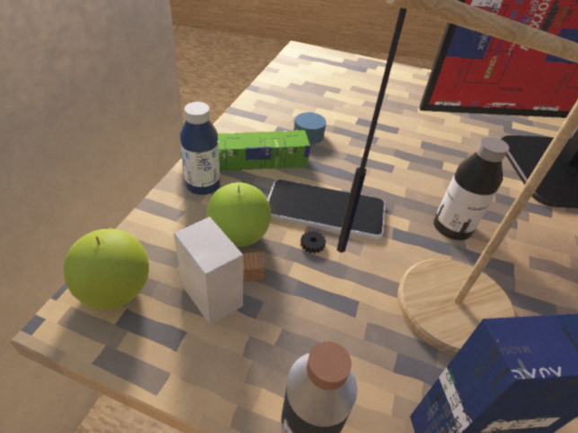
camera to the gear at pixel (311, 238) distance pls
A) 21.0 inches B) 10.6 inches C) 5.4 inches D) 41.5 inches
A)
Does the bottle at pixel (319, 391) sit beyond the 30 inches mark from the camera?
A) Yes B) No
B)
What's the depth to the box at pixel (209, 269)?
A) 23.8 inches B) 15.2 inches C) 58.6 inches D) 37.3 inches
B)
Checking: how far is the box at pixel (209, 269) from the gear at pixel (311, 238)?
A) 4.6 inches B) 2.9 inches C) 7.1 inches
C)
